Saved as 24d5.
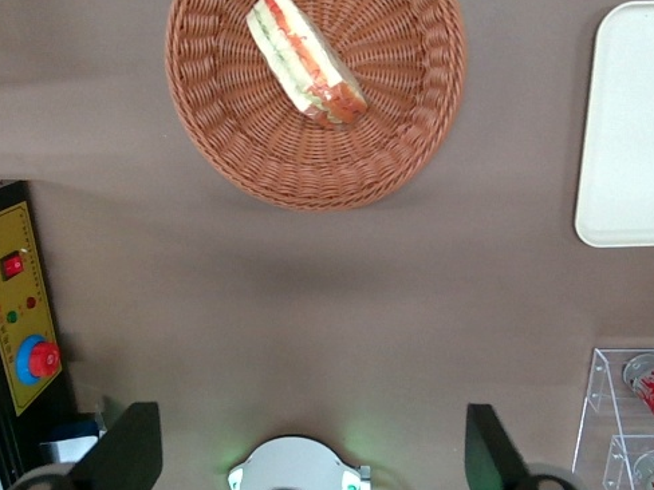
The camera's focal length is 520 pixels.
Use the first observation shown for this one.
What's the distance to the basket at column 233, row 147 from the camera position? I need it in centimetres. 56.4 centimeters
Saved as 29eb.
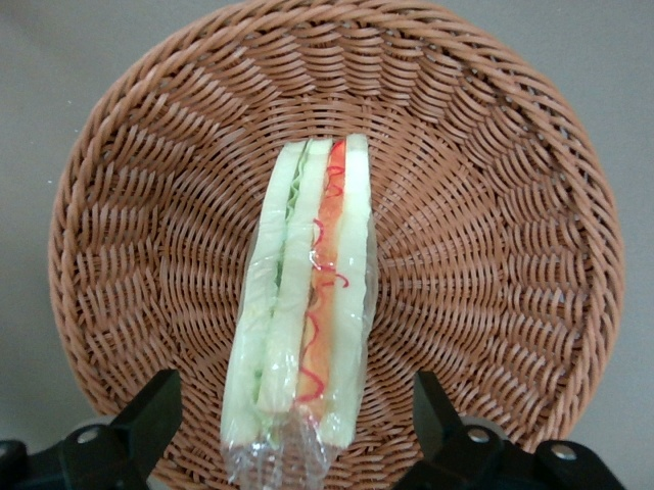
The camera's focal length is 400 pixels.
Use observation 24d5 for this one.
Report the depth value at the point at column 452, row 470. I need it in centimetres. 73.5 centimeters
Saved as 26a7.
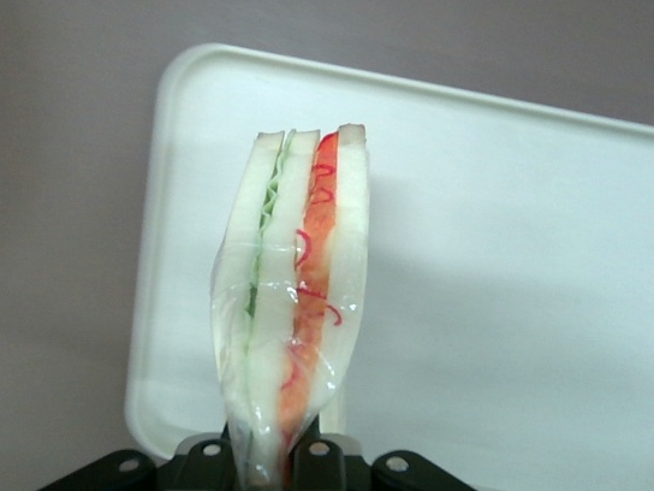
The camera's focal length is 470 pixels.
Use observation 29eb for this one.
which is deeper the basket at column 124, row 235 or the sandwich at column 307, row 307 The basket
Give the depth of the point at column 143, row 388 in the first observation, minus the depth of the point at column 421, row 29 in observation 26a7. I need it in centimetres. 45.2 centimeters
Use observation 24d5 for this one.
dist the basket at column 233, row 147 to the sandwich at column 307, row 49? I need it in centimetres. 15.1 centimeters
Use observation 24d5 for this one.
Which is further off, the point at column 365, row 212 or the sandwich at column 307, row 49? The point at column 365, row 212
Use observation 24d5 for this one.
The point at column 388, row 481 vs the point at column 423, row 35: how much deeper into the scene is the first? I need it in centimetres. 22.6 centimeters
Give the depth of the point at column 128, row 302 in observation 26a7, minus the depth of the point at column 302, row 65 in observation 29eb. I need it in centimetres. 9.6 centimeters
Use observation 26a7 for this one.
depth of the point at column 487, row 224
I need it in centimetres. 28.6 centimeters
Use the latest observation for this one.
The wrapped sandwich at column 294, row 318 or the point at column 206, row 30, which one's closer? The wrapped sandwich at column 294, row 318
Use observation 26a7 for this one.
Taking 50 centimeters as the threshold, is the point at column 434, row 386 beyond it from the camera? No
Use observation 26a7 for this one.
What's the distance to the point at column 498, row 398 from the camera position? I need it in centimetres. 30.6 centimeters
